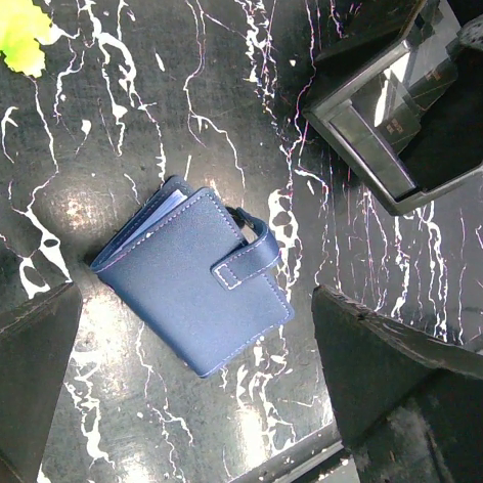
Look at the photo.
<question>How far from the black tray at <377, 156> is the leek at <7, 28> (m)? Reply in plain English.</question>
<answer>Close to 0.235 m.</answer>
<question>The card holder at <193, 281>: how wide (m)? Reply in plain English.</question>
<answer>Close to 0.109 m.</answer>
